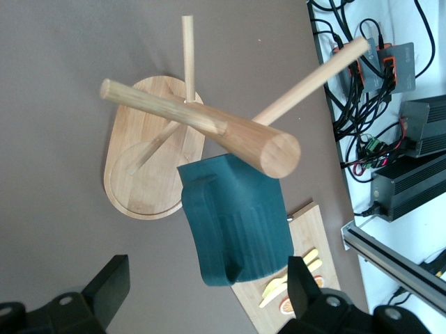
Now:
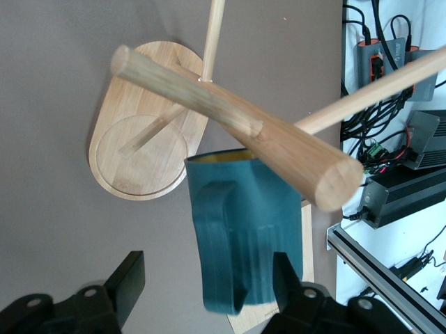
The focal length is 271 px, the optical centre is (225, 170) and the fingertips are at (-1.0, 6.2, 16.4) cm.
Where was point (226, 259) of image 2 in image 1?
[214, 236]
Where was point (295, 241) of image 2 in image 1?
[277, 221]
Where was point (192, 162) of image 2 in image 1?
[181, 166]
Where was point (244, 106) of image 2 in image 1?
[215, 114]
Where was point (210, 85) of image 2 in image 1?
[193, 104]
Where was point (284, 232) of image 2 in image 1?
[265, 213]
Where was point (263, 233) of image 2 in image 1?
[246, 215]
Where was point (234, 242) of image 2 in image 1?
[224, 226]
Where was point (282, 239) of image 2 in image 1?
[265, 220]
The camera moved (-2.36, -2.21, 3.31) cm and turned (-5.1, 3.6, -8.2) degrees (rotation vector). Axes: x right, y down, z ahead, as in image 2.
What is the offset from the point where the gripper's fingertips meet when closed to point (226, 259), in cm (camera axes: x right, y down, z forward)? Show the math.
In image 1: (214, 236)
Lens distortion: small
Corrected for the turn = (214, 236) rotated by (5.1, -3.6, 8.2) degrees = (190, 208)
Shift in y = 208 - 259 = -51 px
Pixels from centre = 208 - 170 = 38 px
Depth = (focal length * move down - pixels from centre * move ahead) / shift = (271 * (-2.21) - 38 * 3.31) / (-51) = (-598.91 - 125.78) / (-51) = -724.69 / (-51) = 14.2 cm
Right of the camera = (x - centre x) * depth / focal length = (226 - 225) * 14.2 / 271 = 0.1 cm
Down from the camera = (y - centre y) * depth / focal length = (259 - 170) * 14.2 / 271 = 4.7 cm
From the fingertips = (right, down, depth) - fingertips = (0.1, 4.7, 14.2) - (-1.0, 6.2, 16.4) = (1.1, -1.5, -2.2) cm
Would closing now pinch that exact spot? maybe
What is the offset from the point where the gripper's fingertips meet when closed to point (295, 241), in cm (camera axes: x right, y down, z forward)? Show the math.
In image 1: (277, 221)
Lens distortion: small
Corrected for the turn = (277, 221) rotated by (5.1, -3.6, 8.2) degrees = (253, 202)
Shift in x = 253 - 295 = -42 px
Pixels from centre = 253 - 225 = 28 px
Depth = (focal length * move right - pixels from centre * move ahead) / shift = (271 * (-2.36) - 28 * 3.31) / (-42) = (-639.56 - 92.68) / (-42) = -732.24 / (-42) = 17.4 cm
Right of the camera = (x - centre x) * depth / focal length = (295 - 225) * 17.4 / 271 = 4.5 cm
Down from the camera = (y - centre y) * depth / focal length = (241 - 170) * 17.4 / 271 = 4.6 cm
From the fingertips = (right, down, depth) - fingertips = (4.5, 4.6, 17.4) - (-1.0, 6.2, 16.4) = (5.5, -1.6, 1.0) cm
Would closing now pinch that exact spot? no
